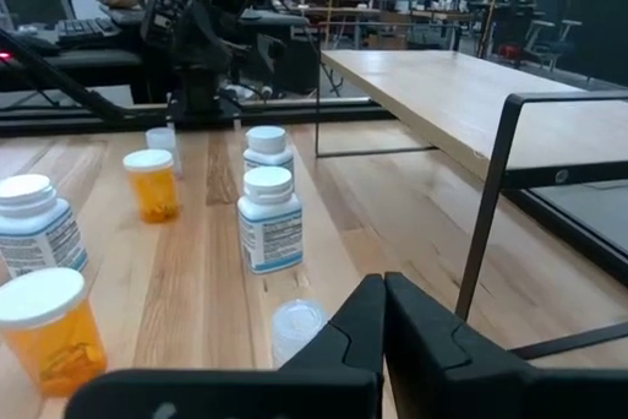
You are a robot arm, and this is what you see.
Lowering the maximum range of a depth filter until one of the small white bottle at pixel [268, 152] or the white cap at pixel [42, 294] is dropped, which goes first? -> the small white bottle
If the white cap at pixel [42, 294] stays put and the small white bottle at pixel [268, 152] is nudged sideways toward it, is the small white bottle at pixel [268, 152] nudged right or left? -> left
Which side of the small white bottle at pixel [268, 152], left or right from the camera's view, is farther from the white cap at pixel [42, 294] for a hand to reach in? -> right
